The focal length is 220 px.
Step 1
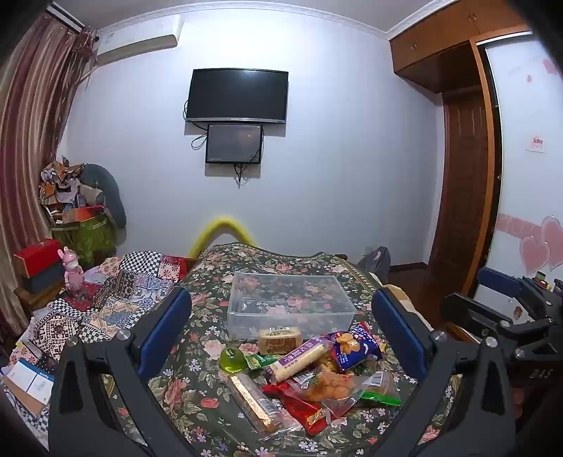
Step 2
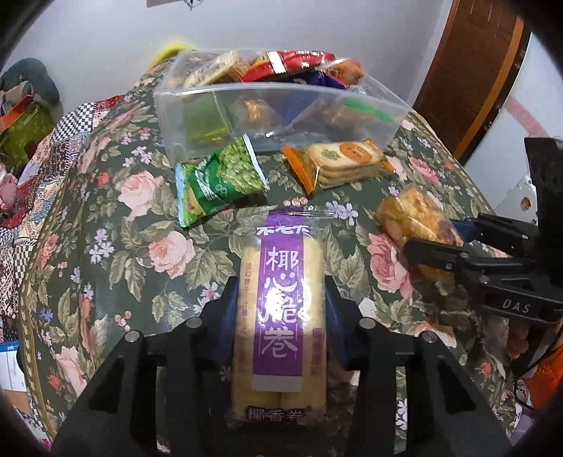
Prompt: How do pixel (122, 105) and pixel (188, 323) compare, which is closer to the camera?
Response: pixel (188, 323)

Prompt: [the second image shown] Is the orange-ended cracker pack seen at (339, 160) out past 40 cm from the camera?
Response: No

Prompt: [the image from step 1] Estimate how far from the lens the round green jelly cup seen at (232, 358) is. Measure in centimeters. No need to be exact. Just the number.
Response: 31

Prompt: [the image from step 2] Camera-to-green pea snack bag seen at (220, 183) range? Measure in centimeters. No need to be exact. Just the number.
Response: 15

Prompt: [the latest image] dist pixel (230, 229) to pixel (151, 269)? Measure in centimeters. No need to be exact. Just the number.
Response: 6

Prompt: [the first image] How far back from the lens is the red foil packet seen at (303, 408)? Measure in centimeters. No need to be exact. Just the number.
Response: 22

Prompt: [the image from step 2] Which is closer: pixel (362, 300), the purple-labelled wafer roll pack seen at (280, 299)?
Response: purple-labelled wafer roll pack seen at (280, 299)

